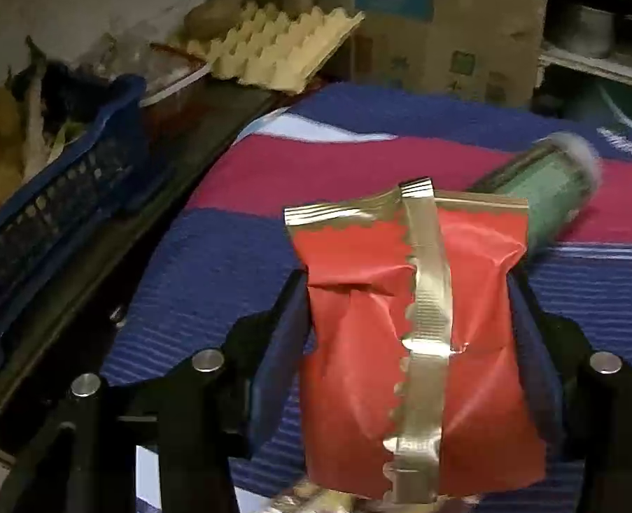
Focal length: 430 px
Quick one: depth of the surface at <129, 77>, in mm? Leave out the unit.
391
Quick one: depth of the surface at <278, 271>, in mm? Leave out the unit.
262
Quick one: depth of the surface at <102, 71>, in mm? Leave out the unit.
462
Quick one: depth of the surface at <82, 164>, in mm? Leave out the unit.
355
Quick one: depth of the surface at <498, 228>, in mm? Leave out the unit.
116
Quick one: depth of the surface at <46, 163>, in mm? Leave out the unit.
341
